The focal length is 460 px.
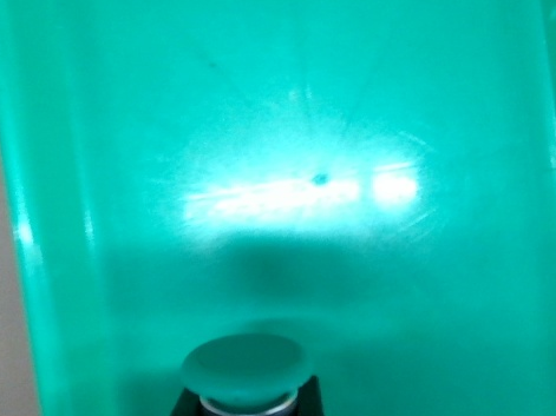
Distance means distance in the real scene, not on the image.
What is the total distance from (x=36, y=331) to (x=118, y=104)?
4.02 inches

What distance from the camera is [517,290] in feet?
0.64

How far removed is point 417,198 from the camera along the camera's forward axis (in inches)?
7.88

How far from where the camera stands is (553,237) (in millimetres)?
197

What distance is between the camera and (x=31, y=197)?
183 millimetres

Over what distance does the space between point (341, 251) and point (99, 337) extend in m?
0.11

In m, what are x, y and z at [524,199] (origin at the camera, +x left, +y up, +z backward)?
(-0.108, 0.004, -0.198)

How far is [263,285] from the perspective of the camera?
200 millimetres

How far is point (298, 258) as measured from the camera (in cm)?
20.1

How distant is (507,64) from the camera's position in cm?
20.2

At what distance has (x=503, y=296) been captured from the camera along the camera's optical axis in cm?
19.7

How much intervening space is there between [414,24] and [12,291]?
0.709 feet

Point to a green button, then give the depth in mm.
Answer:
[249, 368], 135 mm

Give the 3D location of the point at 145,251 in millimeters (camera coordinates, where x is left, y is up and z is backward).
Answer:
(59, -20, -203)
